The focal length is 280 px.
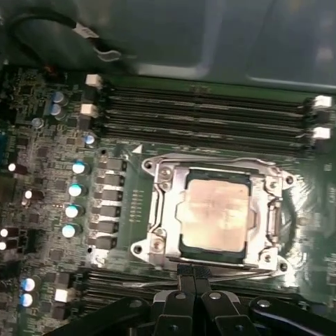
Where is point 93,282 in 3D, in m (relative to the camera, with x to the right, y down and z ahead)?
(-0.048, 0.074, 0.178)

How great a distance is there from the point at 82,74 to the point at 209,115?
97 mm

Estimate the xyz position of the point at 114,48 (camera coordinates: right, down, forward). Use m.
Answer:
(-0.034, -0.076, 0.177)

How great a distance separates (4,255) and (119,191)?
0.087 meters

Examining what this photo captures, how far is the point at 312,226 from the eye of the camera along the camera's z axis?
0.178 metres

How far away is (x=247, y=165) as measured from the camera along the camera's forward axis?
0.183 metres

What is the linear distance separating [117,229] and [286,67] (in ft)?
0.491

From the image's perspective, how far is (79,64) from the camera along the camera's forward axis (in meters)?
0.197

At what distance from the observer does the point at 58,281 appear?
0.165 meters

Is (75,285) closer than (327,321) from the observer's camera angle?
No

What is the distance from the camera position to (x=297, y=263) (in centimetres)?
17.5

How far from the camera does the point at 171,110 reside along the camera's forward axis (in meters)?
0.193

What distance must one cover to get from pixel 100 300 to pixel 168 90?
0.146m

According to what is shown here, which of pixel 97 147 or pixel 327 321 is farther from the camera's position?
pixel 97 147

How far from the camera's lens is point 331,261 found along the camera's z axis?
174 mm

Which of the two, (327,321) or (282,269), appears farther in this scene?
(282,269)

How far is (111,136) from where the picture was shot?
0.192 meters
